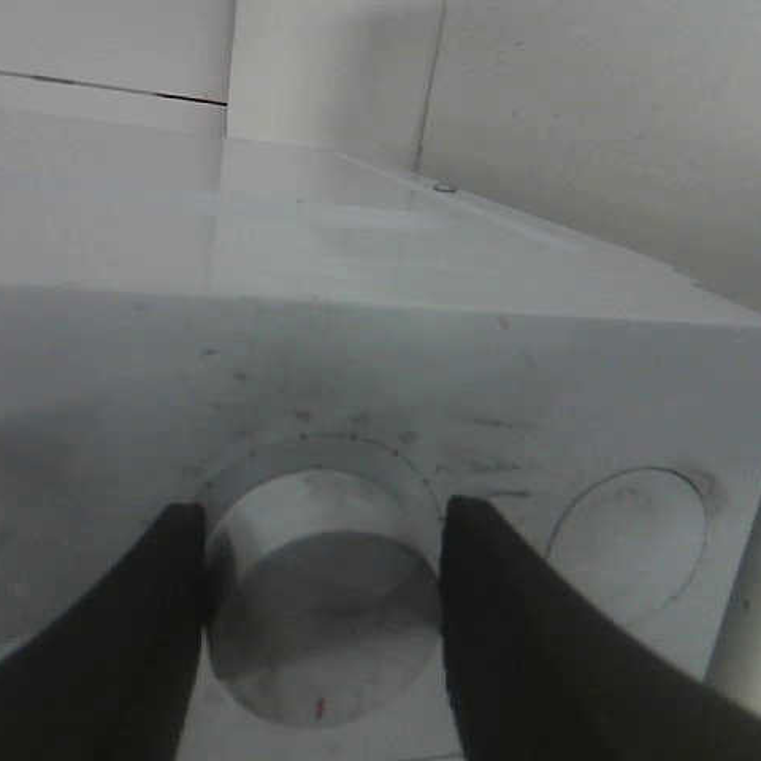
Where is the flush round button near 627,546 left-right relative to the gripper fingers, and how far?
Just about 2.3 inches to the right.
Report the distance the flush round button near 627,546 lies ahead of the fingertips along the gripper's heading.
1.1 inches in the pointing direction.
